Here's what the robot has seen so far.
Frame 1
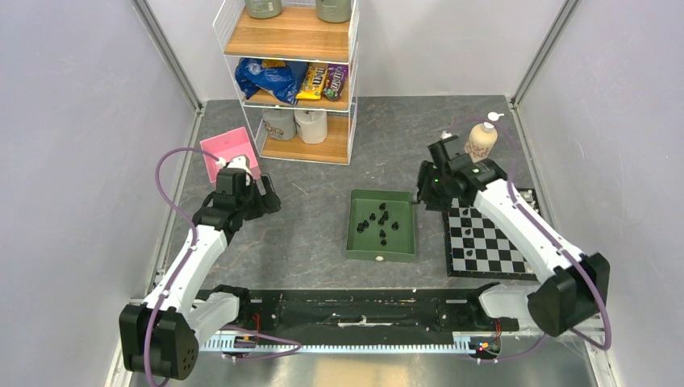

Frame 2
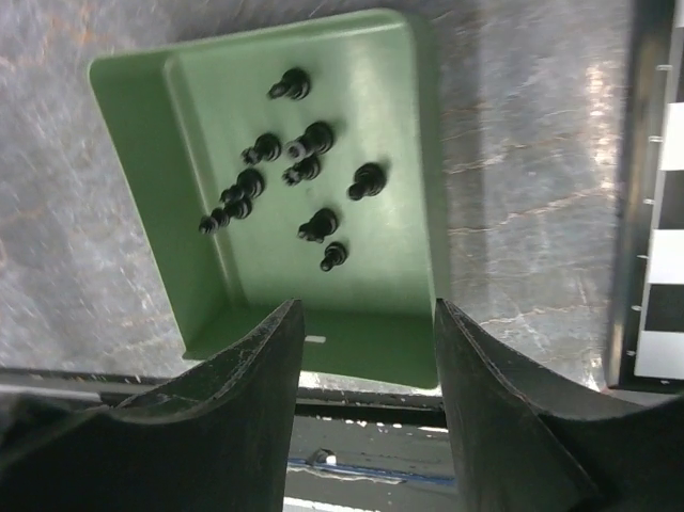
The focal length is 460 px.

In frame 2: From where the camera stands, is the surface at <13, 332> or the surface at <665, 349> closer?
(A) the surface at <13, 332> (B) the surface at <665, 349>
B
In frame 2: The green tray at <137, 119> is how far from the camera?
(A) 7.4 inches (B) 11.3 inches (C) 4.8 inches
B
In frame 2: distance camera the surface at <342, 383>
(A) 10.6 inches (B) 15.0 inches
B
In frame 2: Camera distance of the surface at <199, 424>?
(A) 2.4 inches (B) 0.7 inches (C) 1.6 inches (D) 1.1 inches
A
